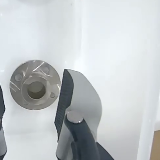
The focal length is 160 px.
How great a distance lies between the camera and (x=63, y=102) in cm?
10.4

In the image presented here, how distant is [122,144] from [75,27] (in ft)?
0.538

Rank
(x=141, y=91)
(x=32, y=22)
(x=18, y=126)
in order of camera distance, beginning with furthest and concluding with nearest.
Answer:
1. (x=141, y=91)
2. (x=18, y=126)
3. (x=32, y=22)

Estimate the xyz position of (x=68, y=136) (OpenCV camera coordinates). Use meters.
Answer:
(-0.006, 0.029, 0.082)

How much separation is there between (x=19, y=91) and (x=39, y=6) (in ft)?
0.300

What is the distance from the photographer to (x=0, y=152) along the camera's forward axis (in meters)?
0.077

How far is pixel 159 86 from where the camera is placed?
223 millimetres

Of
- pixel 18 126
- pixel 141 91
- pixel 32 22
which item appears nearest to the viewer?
pixel 32 22

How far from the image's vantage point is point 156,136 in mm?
227

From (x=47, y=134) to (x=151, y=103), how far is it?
13.6 cm

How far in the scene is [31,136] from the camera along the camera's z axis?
0.626 ft

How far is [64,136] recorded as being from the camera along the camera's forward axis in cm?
8.5

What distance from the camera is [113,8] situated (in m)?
0.180

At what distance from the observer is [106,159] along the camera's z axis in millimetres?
80

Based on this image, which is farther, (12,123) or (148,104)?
(148,104)

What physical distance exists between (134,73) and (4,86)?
153 mm

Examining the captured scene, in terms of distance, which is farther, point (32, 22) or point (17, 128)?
point (17, 128)

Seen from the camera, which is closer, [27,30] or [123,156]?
[27,30]

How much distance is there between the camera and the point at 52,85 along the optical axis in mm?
170

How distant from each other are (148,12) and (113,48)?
55mm

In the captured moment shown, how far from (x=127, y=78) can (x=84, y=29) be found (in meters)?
0.079

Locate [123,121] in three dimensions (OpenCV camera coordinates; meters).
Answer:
(0.053, 0.054, 0.222)

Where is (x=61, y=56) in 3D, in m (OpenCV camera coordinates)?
(-0.020, -0.025, 0.176)
